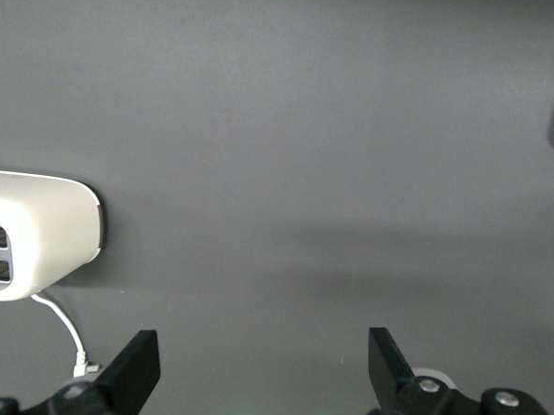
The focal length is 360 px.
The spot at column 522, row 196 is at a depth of 21.5 in.
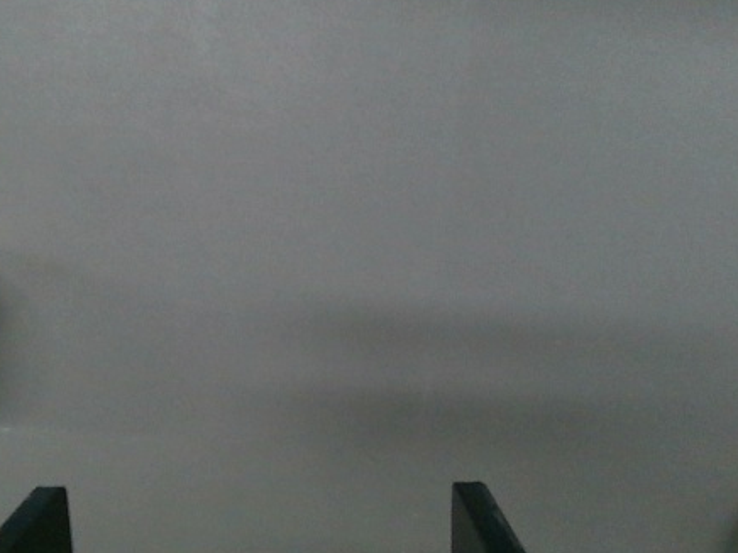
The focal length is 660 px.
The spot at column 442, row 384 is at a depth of 23.6 in.
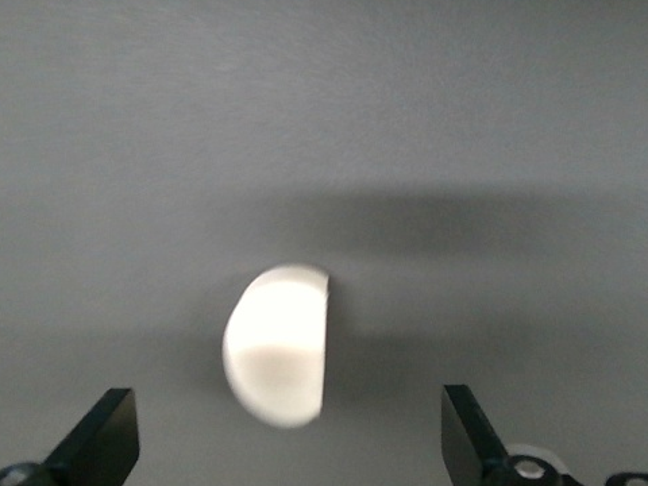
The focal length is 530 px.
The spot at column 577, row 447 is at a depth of 10.9 in.
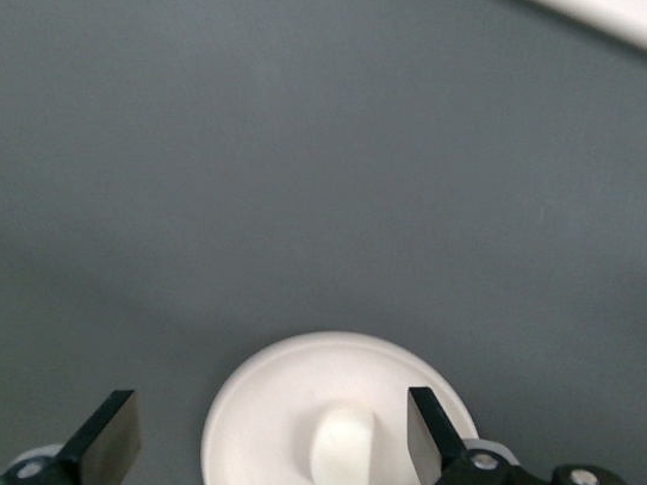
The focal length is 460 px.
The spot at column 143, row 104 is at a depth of 13.7 in.
